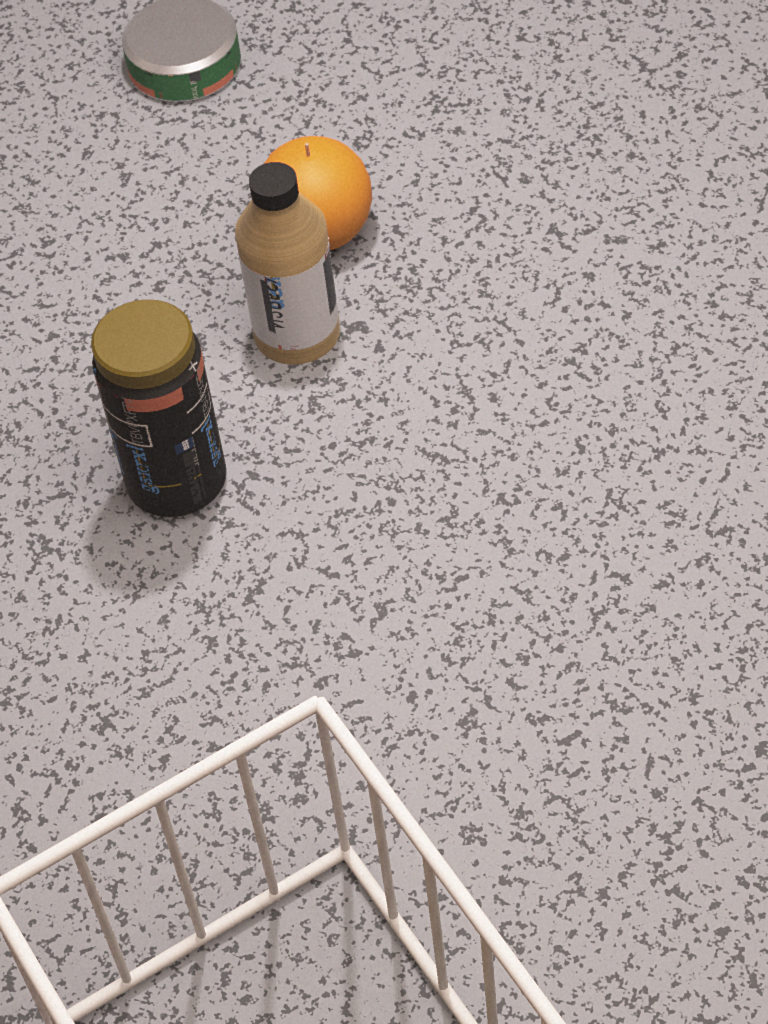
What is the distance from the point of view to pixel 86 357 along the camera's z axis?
148.7 cm

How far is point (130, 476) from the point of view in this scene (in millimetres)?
1374

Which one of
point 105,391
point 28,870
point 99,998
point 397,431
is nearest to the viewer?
point 28,870

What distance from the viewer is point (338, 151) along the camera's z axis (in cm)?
148.7

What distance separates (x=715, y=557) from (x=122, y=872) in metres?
0.406

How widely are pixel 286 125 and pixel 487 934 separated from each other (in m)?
0.756

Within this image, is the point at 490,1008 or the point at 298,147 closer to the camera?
the point at 490,1008

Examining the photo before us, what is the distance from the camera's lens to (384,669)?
1.322 metres

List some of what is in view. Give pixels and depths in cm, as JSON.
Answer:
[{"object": "can", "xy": [181, 49], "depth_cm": 161.0}]

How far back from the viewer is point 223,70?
161.8cm

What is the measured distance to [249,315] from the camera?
4.916 feet

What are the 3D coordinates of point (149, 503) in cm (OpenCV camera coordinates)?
(-14.7, -0.5, 138.7)

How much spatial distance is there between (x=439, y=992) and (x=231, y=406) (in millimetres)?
440

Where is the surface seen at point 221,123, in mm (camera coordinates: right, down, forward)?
(-119, -283, 1611)

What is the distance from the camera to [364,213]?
1498mm

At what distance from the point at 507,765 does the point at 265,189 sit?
1.265 feet

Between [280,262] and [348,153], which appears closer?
[280,262]

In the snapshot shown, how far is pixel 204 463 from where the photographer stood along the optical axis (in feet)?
4.490
